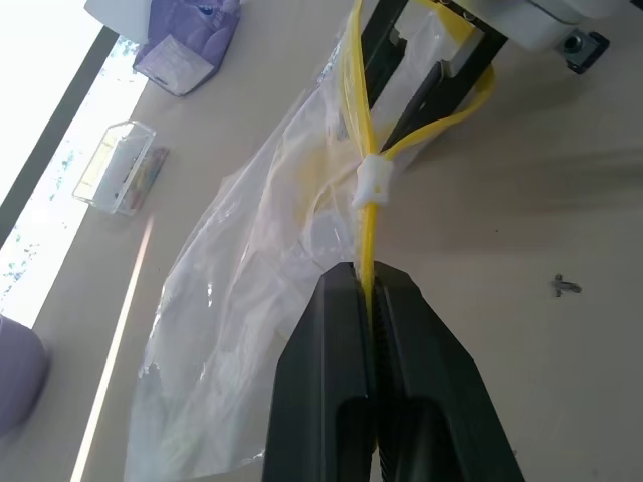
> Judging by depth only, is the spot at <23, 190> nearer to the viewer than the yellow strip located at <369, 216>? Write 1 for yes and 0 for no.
0
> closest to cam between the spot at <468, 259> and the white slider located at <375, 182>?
white slider located at <375, 182>
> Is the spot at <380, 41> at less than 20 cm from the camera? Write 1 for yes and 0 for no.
1
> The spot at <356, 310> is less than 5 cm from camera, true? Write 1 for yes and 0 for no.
0
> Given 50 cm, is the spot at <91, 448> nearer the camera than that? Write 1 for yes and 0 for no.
1
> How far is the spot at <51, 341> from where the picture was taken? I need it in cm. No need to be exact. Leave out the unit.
44
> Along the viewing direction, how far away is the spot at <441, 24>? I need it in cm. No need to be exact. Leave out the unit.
17
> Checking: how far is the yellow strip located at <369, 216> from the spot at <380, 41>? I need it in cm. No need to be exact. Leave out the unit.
9
